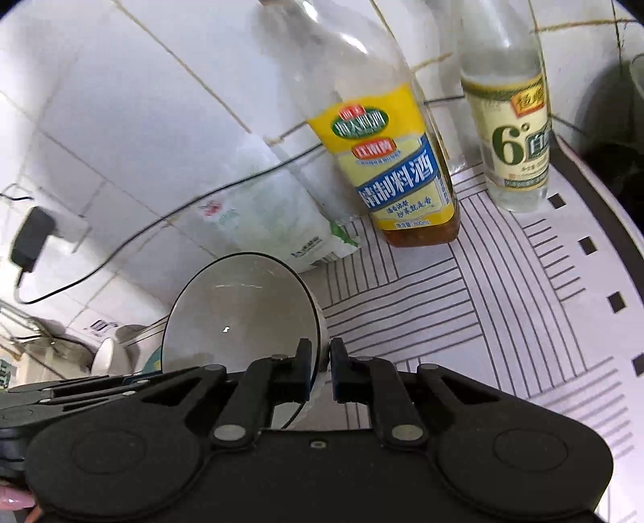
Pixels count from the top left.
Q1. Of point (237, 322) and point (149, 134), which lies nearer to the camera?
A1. point (237, 322)

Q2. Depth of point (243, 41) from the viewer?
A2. 0.17 metres

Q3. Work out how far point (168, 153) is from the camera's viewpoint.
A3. 0.25 metres

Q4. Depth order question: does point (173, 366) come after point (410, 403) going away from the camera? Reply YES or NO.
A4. YES

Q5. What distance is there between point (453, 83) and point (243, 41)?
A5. 0.19 metres

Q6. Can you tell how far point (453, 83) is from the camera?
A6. 0.21 metres

